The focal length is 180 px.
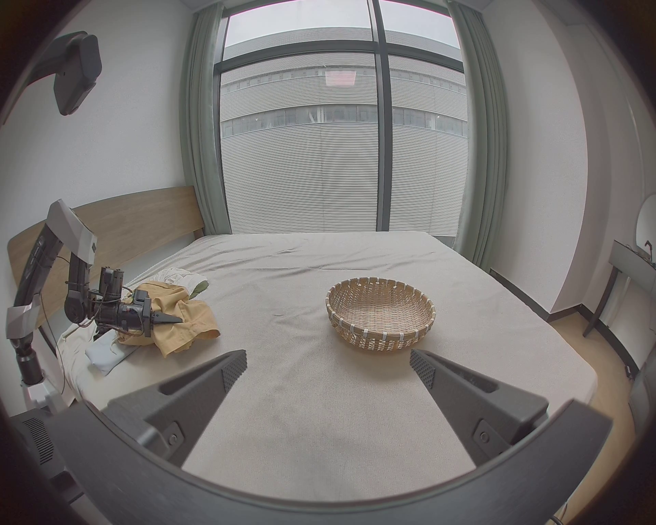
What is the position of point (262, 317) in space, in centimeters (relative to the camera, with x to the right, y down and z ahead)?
(-19.5, 16.0, 50.4)

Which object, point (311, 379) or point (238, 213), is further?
point (238, 213)

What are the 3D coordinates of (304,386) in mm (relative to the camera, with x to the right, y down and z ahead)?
(-47, 241, 307)

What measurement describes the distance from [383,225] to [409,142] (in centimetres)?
68.1

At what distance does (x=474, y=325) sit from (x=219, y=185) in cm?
181.2

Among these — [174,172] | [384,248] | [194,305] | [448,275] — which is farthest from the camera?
[174,172]

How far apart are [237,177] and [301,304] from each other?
4.537 feet

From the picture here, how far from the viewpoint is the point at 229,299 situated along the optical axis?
22.93 inches

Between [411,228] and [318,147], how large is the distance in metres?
0.998

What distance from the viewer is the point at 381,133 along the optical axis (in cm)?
114.3

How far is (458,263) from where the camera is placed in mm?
795

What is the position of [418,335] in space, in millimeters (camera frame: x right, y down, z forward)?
(184, 144, 322)

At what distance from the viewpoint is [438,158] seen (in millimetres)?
1121

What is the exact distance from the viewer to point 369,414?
0.805 ft

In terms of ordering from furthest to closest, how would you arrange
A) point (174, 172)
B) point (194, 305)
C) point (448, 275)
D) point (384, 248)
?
1. point (174, 172)
2. point (384, 248)
3. point (448, 275)
4. point (194, 305)

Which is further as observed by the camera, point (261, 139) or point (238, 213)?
point (238, 213)

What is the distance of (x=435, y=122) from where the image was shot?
1.010 metres

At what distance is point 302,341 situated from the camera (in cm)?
41.6

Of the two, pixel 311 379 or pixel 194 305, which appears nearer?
pixel 311 379

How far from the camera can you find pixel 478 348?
0.331m

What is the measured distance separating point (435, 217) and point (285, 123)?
1.441 meters

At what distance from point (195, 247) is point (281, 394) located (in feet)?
4.278

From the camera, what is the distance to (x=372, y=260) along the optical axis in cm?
84.3
